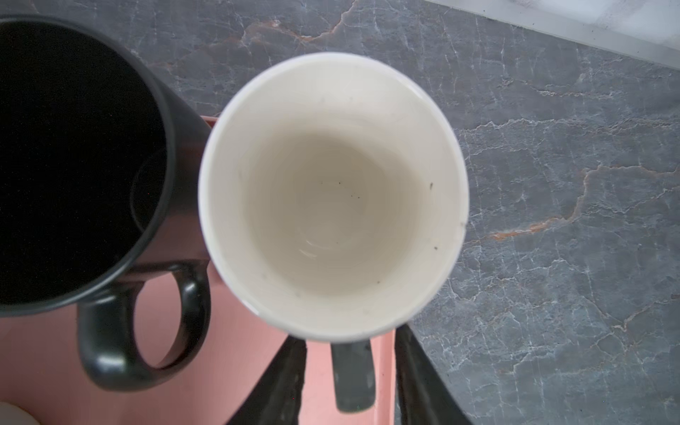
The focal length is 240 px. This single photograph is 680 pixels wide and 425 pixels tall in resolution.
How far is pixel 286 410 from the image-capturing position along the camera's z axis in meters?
0.077

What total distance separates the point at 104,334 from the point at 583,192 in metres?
0.313

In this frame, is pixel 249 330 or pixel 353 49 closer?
pixel 249 330

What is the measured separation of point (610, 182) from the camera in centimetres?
21.0

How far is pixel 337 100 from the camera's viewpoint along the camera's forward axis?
8.5 centimetres

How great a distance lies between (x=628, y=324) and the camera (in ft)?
0.656

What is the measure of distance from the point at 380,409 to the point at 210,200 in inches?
6.84

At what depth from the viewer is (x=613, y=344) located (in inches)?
7.74

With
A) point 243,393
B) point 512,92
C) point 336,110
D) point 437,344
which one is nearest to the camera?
point 336,110

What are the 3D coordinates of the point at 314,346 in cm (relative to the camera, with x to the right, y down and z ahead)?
(-2.3, 9.0, 16.3)

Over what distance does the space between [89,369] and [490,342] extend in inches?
8.84

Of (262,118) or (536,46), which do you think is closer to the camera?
(262,118)

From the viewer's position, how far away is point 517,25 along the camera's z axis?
21.5cm

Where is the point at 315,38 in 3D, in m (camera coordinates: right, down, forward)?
(-0.026, -0.121, 0.186)

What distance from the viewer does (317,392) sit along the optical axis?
160 millimetres

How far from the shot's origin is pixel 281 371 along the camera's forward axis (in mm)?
74

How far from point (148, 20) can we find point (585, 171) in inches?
14.30

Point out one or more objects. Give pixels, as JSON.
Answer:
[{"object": "white mug", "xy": [331, 191]}, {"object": "black mug", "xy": [73, 158]}]
